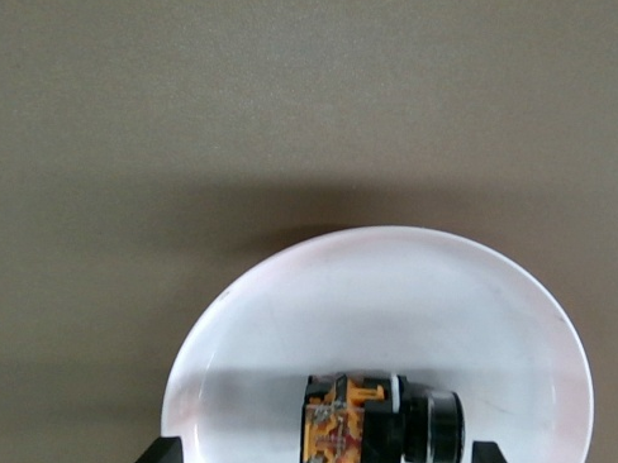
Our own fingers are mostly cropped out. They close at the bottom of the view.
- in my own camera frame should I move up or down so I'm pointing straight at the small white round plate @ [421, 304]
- up
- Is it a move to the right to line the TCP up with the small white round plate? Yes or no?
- yes
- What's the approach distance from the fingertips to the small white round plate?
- 5.2 centimeters
